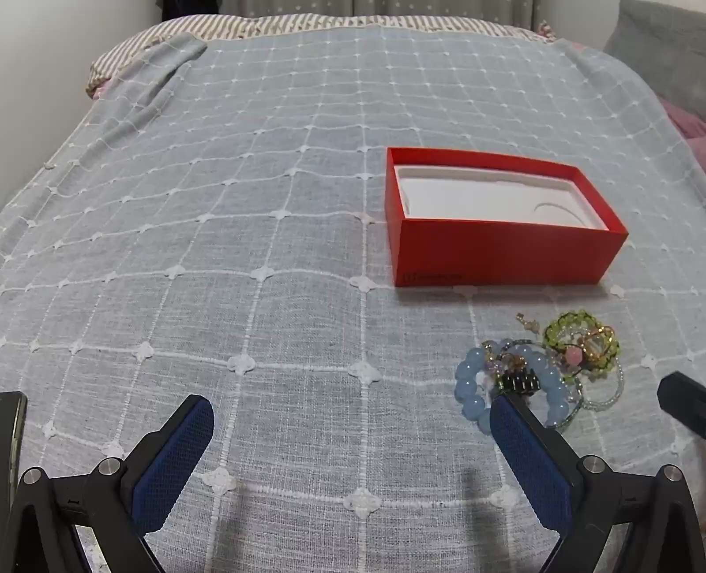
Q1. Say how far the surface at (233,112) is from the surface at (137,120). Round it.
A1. 10 inches

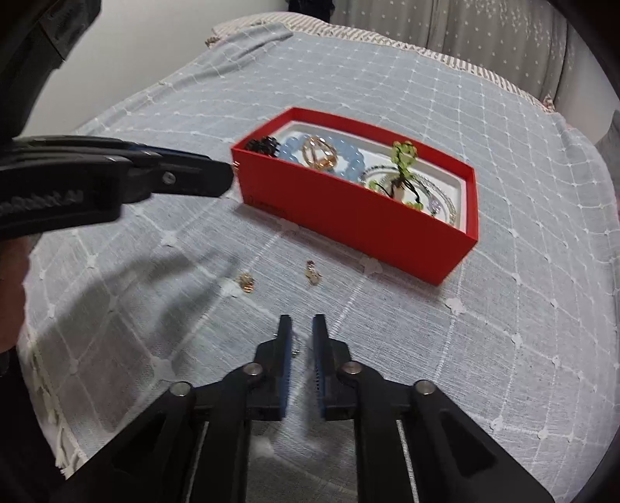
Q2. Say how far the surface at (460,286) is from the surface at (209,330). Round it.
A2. 7 inches

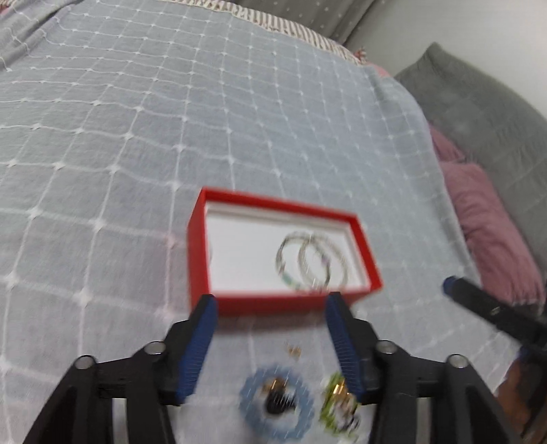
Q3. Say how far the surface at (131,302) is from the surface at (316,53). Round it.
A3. 34 inches

